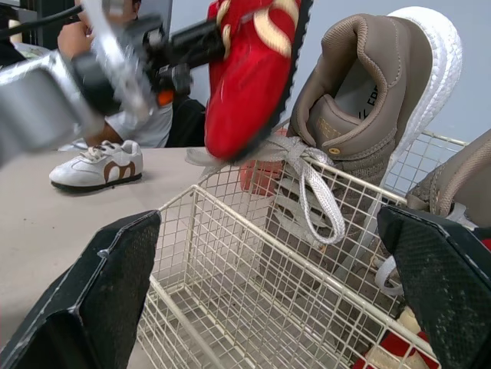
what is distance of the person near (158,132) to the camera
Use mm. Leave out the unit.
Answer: 927
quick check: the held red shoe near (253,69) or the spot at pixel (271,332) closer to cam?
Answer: held red shoe near (253,69)
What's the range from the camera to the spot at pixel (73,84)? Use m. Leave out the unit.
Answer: 0.193
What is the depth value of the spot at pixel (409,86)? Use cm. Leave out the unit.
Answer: 21.5
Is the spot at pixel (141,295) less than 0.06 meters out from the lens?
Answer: No.
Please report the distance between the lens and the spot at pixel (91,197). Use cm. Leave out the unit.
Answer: 47.4
